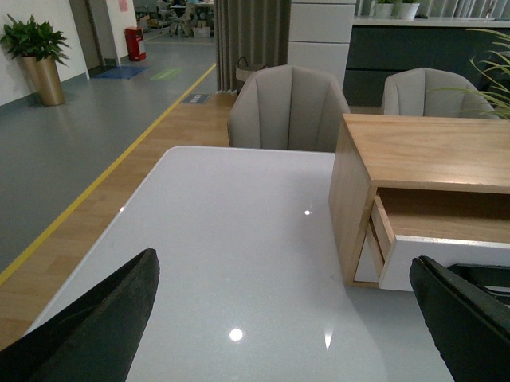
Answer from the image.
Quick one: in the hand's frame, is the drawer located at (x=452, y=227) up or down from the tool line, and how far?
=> 19.3 centimeters down
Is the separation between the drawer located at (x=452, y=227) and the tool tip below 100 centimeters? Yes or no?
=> yes
